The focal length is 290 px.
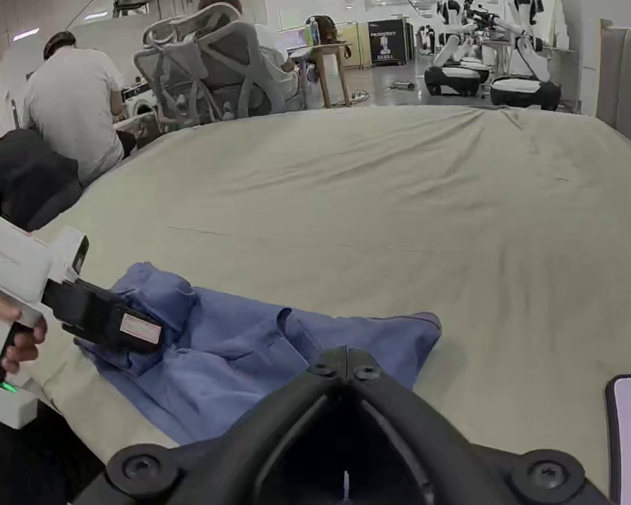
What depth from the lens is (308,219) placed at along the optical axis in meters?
0.43

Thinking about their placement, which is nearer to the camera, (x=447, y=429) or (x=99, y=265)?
(x=447, y=429)

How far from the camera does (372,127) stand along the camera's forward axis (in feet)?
2.43

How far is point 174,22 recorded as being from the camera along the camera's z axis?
0.90 metres

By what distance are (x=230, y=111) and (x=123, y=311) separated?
1280 millimetres

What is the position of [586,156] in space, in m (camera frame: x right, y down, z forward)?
(0.595, -0.199, 0.431)

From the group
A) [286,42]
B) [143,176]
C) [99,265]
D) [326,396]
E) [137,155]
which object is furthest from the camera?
[286,42]

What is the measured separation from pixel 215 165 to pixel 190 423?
66.4 centimetres

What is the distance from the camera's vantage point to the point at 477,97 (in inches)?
111.42

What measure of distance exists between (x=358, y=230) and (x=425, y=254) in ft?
0.33

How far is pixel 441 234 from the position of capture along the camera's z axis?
13.69 inches

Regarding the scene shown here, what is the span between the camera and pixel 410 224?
0.38 m

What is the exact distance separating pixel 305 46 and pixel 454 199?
6.444ft

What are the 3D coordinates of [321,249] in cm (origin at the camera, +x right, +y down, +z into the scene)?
(0.8, -0.4, 37.2)

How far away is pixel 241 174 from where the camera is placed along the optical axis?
0.64m

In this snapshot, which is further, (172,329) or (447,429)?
(172,329)

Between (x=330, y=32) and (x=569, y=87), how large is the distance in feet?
8.28

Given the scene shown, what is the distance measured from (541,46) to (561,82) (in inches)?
28.32

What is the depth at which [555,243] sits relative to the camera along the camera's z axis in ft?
0.93

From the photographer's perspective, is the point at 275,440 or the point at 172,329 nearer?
the point at 275,440

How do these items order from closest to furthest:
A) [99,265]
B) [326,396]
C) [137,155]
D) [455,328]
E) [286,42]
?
[326,396] < [455,328] < [99,265] < [137,155] < [286,42]

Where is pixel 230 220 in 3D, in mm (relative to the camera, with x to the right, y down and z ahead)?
(-143, -52, 477)

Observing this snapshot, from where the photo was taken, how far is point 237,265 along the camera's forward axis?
37.9 centimetres
